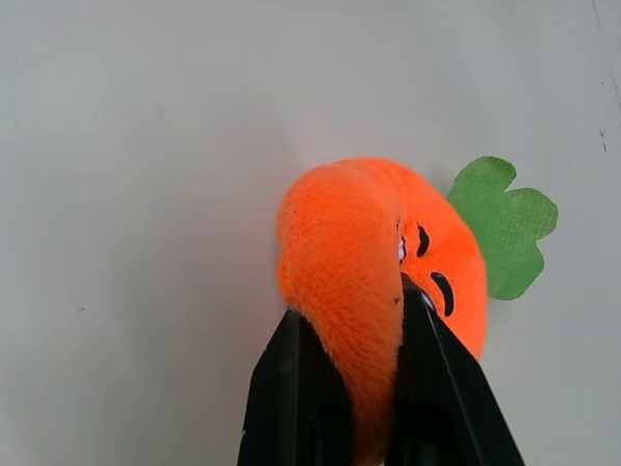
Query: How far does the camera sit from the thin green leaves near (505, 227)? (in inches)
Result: roughly 5.4 inches
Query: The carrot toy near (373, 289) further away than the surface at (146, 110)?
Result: no
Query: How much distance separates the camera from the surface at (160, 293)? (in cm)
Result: roughly 11.0 centimeters
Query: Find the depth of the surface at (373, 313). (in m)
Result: roughly 0.067 meters
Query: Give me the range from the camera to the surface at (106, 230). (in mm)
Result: roughly 109 millimeters
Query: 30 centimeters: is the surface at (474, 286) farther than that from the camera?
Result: no
